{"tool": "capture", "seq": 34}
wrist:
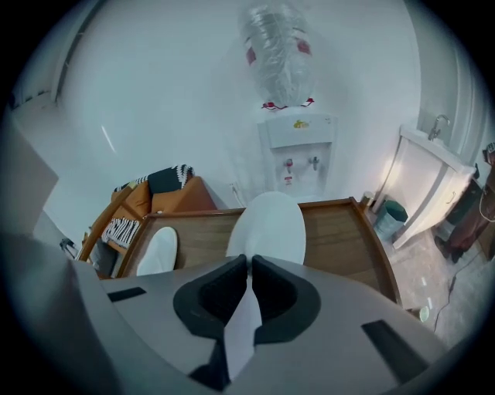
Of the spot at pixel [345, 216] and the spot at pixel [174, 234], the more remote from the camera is the spot at pixel [174, 234].
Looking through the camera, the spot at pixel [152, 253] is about 24 cm away.
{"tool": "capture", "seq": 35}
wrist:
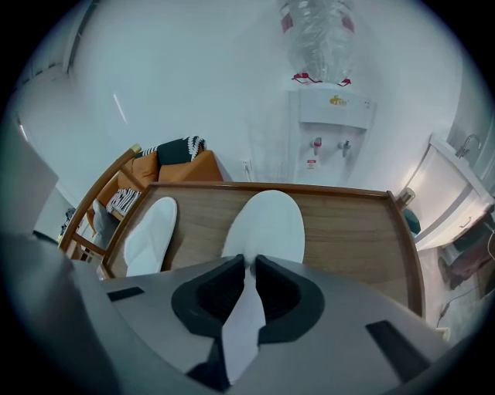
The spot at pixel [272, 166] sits 79 cm from the camera.
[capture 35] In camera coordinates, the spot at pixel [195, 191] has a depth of 26 cm.
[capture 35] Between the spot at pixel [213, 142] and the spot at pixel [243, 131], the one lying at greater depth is the spot at pixel [213, 142].
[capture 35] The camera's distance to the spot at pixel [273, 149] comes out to 70 cm.
